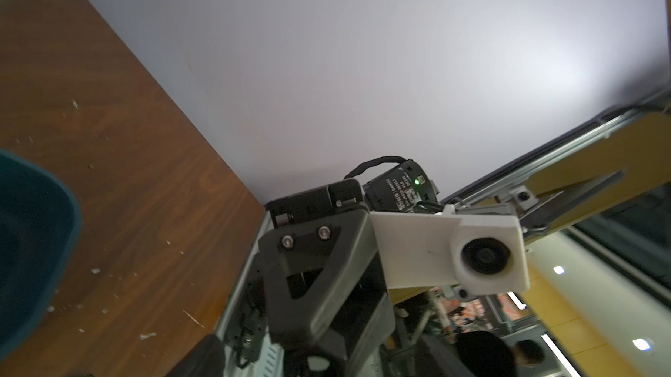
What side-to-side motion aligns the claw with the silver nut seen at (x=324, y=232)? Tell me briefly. Roughly 0.4 cm right.
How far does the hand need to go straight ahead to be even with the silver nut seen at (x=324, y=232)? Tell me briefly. Looks like 4.9 cm.
